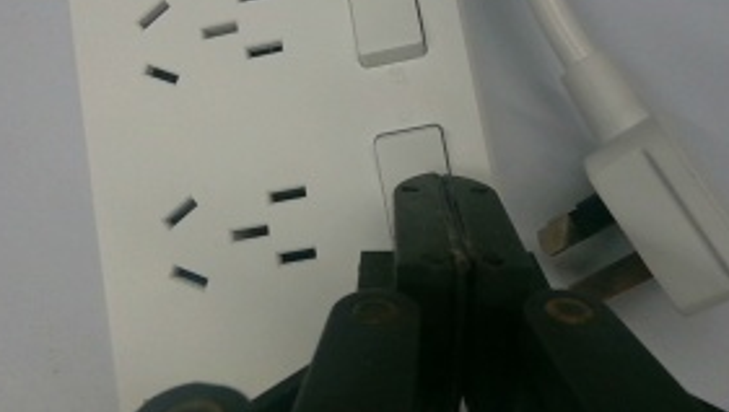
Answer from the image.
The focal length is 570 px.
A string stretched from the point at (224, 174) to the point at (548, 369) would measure 8 centimetres.
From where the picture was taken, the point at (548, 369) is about 6 centimetres away.
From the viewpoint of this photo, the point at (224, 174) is 12 centimetres away.
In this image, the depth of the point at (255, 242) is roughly 12 centimetres.
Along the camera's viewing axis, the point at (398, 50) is 11 centimetres out.
